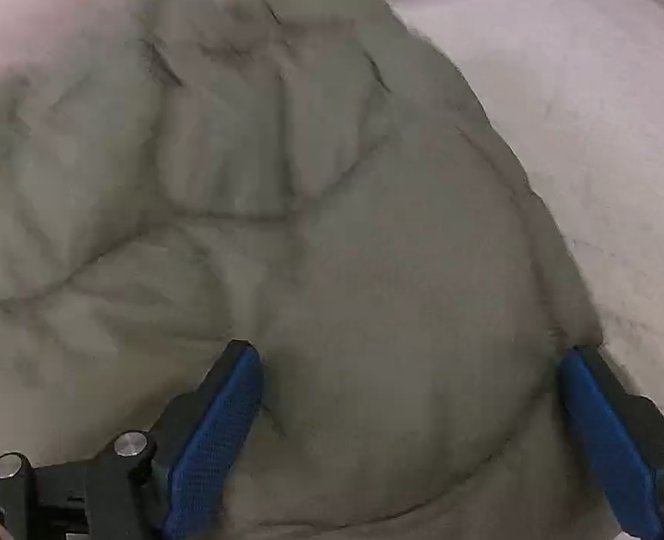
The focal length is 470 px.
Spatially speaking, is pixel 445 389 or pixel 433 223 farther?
pixel 433 223

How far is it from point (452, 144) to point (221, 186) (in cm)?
7.8

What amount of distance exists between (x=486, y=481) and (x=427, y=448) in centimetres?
1.7

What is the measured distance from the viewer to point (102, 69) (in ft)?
0.63

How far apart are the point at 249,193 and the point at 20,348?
9.4 cm

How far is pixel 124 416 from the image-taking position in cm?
11.6

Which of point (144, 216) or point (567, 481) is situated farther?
point (144, 216)

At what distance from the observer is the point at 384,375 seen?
11.3 centimetres

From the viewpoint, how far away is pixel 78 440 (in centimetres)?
11.1

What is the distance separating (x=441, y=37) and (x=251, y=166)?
293 millimetres

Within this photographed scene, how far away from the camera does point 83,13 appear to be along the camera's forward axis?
37.2 cm

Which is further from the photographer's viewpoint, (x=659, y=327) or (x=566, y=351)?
(x=659, y=327)

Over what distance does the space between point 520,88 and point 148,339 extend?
0.30m

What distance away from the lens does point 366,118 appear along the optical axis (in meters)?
0.16

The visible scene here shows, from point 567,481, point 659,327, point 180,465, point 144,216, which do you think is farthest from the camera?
point 659,327

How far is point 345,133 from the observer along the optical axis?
15.9 centimetres

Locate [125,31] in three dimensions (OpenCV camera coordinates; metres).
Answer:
(-0.111, -0.117, 0.204)

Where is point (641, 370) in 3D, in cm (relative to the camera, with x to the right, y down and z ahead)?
(14.1, 5.1, 18.3)

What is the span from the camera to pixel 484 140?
0.15 metres

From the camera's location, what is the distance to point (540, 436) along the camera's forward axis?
0.10 metres

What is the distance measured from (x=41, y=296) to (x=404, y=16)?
39.5cm

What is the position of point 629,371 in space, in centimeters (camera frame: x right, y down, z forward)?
(13.4, 5.1, 18.4)

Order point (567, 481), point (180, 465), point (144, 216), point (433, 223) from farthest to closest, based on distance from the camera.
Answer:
point (144, 216) > point (433, 223) > point (567, 481) > point (180, 465)
